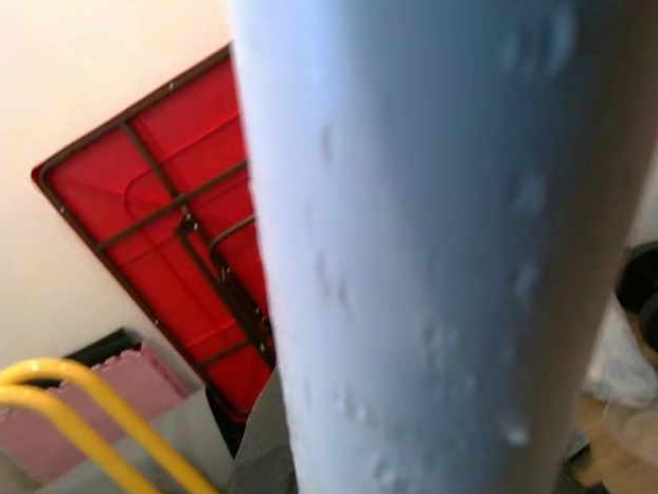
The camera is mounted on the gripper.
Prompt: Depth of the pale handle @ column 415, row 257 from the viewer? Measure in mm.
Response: approx. 45 millimetres

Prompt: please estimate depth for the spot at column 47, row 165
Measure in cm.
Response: approx. 89.9 centimetres

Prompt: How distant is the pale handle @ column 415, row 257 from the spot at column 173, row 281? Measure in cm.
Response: approx. 99.9 centimetres

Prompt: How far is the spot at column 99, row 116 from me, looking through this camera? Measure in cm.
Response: approx. 88.5 centimetres

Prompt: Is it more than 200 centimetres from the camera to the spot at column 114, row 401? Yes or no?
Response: no

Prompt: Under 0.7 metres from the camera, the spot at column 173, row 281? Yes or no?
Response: no

